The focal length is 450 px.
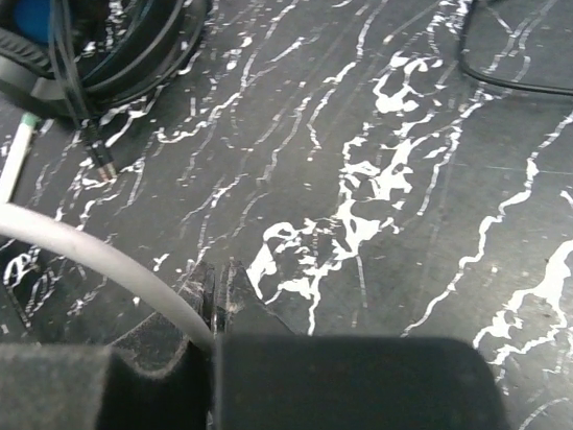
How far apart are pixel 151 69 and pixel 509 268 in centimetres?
30.9

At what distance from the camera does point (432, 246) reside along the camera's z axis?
0.259 metres

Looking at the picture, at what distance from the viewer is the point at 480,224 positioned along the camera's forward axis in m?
0.252

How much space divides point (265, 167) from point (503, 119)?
0.483 ft

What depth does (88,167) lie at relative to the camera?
0.397 m

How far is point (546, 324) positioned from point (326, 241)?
0.121 metres

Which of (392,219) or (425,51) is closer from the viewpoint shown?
(392,219)

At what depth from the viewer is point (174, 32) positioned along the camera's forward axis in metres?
0.383

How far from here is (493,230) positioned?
249 mm

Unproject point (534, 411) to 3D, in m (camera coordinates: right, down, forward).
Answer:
(0.114, 0.091, 0.220)

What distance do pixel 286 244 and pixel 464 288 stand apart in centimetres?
10.7

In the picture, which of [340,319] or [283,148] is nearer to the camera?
[340,319]

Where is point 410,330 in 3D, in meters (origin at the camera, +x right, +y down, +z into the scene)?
(0.066, 0.062, 0.251)

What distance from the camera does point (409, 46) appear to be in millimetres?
299

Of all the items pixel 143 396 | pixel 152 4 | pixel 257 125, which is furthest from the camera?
pixel 152 4

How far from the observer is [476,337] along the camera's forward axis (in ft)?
0.780

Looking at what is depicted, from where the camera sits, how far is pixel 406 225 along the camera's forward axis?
0.879ft
